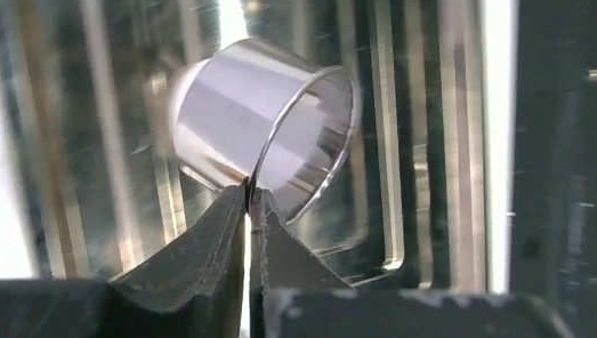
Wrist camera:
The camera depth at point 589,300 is 396 mm.
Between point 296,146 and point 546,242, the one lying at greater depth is point 546,242.
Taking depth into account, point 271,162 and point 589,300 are 337 mm apart.
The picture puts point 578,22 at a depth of 345 mm.
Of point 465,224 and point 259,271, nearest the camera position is point 259,271.
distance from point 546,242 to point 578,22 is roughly 156 mm
